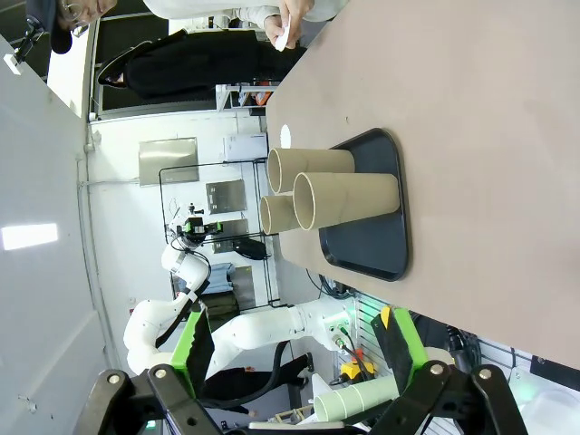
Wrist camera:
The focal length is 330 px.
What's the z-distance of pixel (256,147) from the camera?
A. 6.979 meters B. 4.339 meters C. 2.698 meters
B. 4.339 meters
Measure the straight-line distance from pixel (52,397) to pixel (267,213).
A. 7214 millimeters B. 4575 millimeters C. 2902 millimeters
C. 2902 millimeters
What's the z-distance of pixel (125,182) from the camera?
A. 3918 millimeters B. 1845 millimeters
A. 3918 millimeters
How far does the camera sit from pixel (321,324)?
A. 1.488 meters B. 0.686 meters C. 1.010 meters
C. 1.010 meters
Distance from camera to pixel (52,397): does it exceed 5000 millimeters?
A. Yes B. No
B. No
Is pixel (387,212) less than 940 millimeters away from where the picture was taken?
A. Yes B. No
A. Yes
